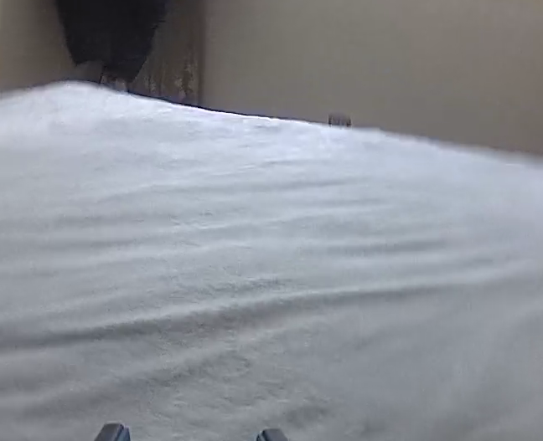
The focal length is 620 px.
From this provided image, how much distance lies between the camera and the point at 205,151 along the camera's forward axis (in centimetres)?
91.7

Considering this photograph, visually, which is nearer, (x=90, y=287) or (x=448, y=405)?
(x=448, y=405)

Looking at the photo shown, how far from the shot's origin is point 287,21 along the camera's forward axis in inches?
91.25

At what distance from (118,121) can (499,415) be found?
37.99 inches

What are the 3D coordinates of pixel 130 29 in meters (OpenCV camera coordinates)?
(-0.488, -0.696, 2.136)

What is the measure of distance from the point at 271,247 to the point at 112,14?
1.818m

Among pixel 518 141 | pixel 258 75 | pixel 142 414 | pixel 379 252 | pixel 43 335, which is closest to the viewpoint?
pixel 142 414

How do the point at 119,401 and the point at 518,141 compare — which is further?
the point at 518,141

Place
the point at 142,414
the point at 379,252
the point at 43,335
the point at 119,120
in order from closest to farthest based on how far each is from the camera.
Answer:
the point at 142,414, the point at 43,335, the point at 379,252, the point at 119,120

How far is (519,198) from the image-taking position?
32.02 inches

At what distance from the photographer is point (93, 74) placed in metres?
2.183

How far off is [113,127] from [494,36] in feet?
4.981

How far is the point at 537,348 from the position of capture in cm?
38.9

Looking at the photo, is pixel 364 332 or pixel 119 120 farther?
pixel 119 120

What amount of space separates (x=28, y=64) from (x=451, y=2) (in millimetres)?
1547

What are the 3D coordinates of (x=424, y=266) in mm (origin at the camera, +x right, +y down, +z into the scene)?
(130, 37, 520)

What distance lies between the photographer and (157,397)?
0.300 m

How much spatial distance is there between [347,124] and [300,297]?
1.921 meters

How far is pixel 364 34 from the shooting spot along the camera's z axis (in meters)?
2.218

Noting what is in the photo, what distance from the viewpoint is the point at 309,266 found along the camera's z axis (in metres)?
0.497

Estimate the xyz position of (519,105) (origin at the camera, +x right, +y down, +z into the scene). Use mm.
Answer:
(870, -412, 2039)

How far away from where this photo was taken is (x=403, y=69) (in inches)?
86.02

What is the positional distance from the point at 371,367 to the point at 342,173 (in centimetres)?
51.0
